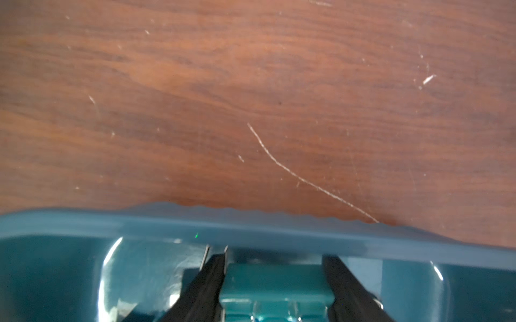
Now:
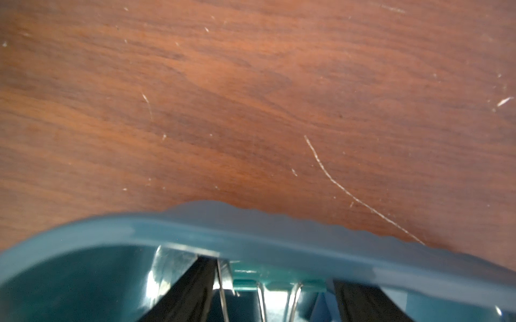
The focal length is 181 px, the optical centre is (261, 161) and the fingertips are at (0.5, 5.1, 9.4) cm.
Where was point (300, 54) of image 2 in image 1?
[237, 49]
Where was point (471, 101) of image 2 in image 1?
[398, 81]
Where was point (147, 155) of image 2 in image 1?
[97, 153]
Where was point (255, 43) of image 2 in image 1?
[194, 41]
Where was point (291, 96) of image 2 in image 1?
[232, 88]
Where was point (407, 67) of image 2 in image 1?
[337, 54]
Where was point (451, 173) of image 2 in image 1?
[387, 147]
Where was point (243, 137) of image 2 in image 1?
[189, 129]
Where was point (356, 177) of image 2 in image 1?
[300, 158]
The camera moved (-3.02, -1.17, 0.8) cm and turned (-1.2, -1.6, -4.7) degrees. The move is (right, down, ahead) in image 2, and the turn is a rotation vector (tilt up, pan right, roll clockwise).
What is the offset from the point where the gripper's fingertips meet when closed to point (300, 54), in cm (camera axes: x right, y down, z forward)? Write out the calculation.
Same point in image 1: (237, 49)
Lens distortion: small
Corrected for the turn = (237, 49) rotated by (1.2, 1.6, 4.7) degrees = (251, 43)
Disparity in x = 251 − 300 = -49 px
Pixels from centre = 251 − 261 = -10 px
Depth = (focal length × move right − pixels from centre × move ahead) / disparity = (181 × (-3.02) − (-10) × 0.8) / (-49) = (-546.62 − (-8)) / (-49) = -538.62 / (-49) = 11.0 cm
Right of the camera ≈ 2.4 cm
Down from the camera ≈ -6.1 cm
Offset = (right, down, depth) − fingertips = (2.4, -6.1, 11.0) − (0.5, 5.1, 9.4) = (1.9, -11.2, 1.6) cm
Between the fingers? no
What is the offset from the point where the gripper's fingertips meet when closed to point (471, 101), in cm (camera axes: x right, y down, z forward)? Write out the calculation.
Same point in image 1: (398, 81)
Lens distortion: small
Corrected for the turn = (398, 81) rotated by (1.2, 1.6, 4.7) degrees = (414, 87)
Disparity in x = 414 − 471 = -57 px
Pixels from centre = 414 − 261 = 153 px
Depth = (focal length × move right − pixels from centre × move ahead) / disparity = (181 × (-3.02) − 153 × 0.8) / (-57) = (-546.62 − 122.4) / (-57) = -669.02 / (-57) = 11.7 cm
Right of the camera ≈ 13.6 cm
Down from the camera ≈ -3.6 cm
Offset = (right, down, depth) − fingertips = (13.6, -3.6, 11.7) − (0.5, 5.1, 9.4) = (13.1, -8.7, 2.3) cm
Between the fingers? no
